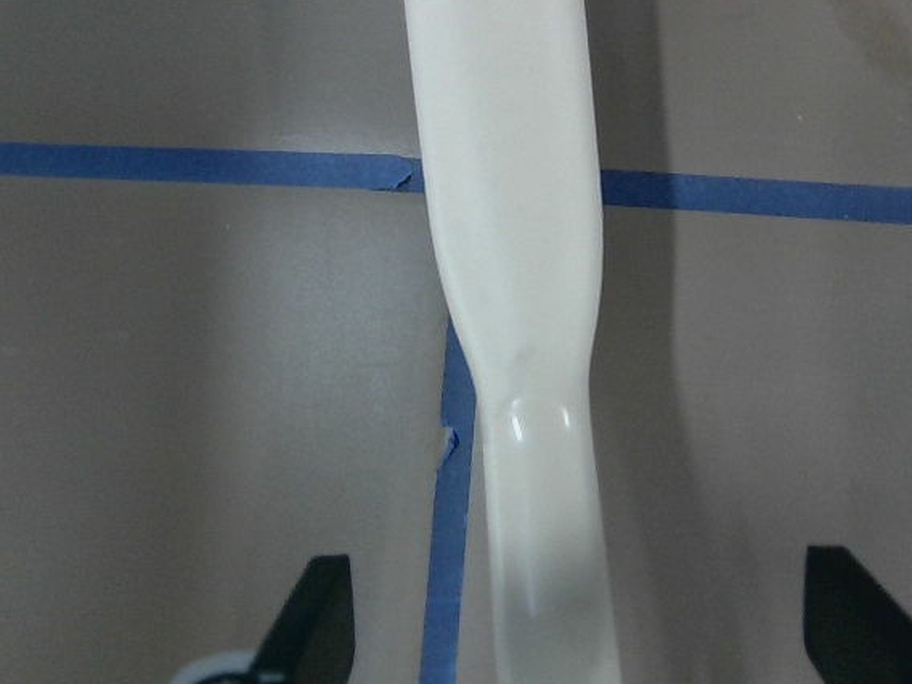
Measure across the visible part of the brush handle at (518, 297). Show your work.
Physical span ≈ 3.4 cm
Endpoints: (449, 304), (597, 290)
Span in pixels = √((597 - 449)² + (304 - 290)²) = 149 px
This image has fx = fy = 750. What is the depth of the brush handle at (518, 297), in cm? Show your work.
Depth = focal length × physical span / span in pixels = 750 × 3.4 / 149 = 17.1 cm
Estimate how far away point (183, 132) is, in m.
0.220
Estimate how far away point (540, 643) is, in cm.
17.2
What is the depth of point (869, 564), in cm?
20.0
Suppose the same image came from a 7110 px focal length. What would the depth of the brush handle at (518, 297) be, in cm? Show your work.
Depth = focal length × physical span / span in pixels = 7110 × 3.4 / 149 = 162.2 cm
